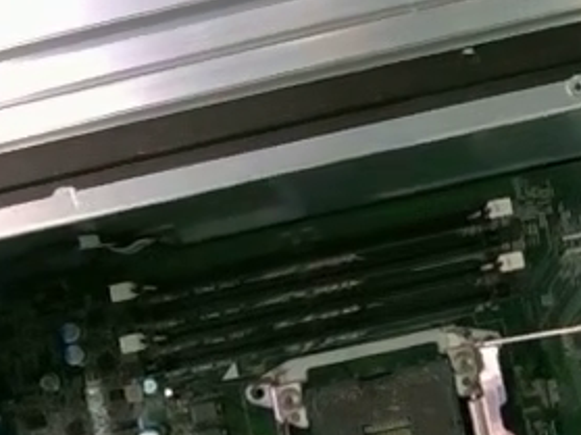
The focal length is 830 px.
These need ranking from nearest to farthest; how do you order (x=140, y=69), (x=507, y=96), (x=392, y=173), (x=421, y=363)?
(x=507, y=96), (x=392, y=173), (x=421, y=363), (x=140, y=69)

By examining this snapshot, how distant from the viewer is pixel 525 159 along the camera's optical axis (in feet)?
1.012

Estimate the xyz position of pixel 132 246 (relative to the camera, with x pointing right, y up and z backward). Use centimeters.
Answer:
(-6.0, -1.2, -32.0)

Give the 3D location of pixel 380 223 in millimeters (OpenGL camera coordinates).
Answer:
(36, -3, -329)

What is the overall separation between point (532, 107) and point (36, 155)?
0.359ft

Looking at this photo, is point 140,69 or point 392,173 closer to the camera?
point 392,173

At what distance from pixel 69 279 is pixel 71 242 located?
5.6 centimetres

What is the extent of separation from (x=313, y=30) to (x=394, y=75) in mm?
193

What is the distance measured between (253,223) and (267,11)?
0.099 m

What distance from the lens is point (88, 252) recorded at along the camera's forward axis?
309 millimetres

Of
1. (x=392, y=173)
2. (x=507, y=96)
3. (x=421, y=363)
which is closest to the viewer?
(x=507, y=96)

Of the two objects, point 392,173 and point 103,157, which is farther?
point 392,173

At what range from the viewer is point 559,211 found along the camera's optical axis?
12.78 inches

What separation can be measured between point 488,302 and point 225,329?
10.5 cm

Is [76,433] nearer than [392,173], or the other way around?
[392,173]

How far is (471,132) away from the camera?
0.600 ft

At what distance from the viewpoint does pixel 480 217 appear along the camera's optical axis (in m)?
0.323

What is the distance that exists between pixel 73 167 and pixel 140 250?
5.86 inches

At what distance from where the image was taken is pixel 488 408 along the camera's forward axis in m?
0.308

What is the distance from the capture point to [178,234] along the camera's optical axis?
337mm

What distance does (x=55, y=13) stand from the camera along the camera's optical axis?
37.9 cm

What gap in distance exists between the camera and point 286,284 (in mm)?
330

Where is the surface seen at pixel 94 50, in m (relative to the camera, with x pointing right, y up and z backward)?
(-0.085, 0.072, -0.376)
